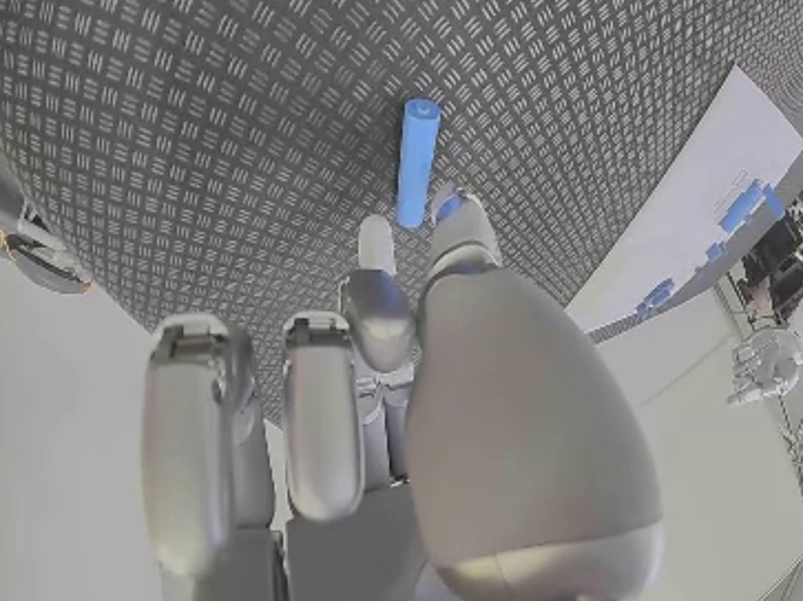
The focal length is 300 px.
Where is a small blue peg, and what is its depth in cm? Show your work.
Pixel: (421, 162)
Endpoints: (410, 228), (423, 99)
Apparent size = sqrt((423 - 410)**2 + (228 - 99)**2) = 130 px
Physical size ~ 5.2 cm
Distance from the camera = focal length * physical size / apparent size = 300 * 5.2 / 130 = 12.0 cm
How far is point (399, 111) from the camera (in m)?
0.112
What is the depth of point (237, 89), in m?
0.080
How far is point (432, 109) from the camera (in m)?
0.106
